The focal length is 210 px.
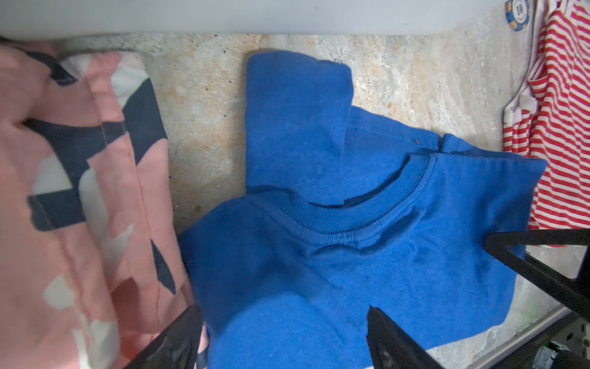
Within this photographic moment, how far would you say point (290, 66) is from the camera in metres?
0.139

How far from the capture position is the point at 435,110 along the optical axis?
0.210 metres

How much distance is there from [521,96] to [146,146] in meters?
0.370

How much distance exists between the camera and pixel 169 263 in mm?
97

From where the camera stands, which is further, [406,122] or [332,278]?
[406,122]

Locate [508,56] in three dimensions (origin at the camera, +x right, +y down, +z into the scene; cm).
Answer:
(23.6, -13.2, 25.3)

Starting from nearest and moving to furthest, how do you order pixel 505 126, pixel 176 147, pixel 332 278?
pixel 176 147 → pixel 332 278 → pixel 505 126

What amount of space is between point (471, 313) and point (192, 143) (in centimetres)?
28.9

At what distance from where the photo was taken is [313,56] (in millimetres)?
161

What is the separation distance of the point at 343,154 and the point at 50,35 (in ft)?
0.581

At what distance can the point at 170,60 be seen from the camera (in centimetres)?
12.5

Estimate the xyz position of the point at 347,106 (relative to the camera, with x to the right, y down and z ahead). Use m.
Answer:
(0.035, -0.050, 0.150)

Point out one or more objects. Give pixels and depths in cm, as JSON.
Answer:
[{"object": "small chip", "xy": [517, 12], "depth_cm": 25.7}]

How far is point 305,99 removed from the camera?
139mm

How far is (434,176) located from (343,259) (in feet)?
0.371

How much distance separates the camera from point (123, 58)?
10.3 centimetres

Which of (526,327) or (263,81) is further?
(526,327)

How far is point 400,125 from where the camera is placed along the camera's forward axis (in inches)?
7.46
